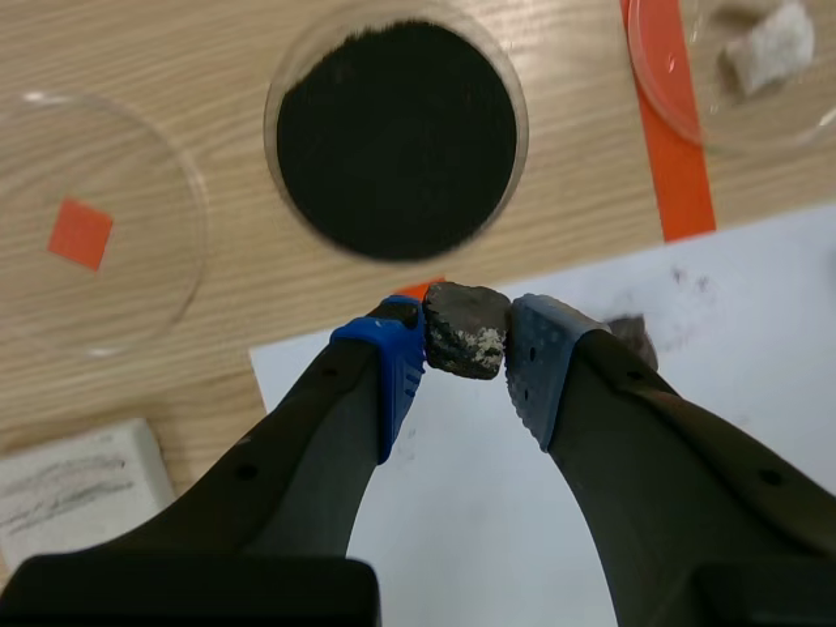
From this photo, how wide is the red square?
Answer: 20 mm
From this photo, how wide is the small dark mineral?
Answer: 21 mm
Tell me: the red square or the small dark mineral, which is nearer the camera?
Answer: the small dark mineral
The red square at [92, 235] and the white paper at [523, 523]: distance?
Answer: 195 mm
